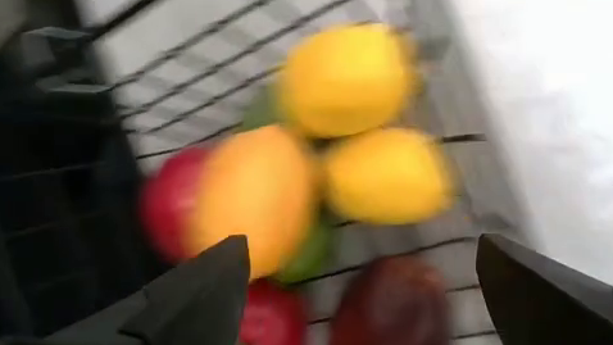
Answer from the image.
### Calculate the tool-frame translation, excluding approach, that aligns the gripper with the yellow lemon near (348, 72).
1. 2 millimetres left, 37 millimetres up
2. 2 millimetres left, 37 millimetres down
1

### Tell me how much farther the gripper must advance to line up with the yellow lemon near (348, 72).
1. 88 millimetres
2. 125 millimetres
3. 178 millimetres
1

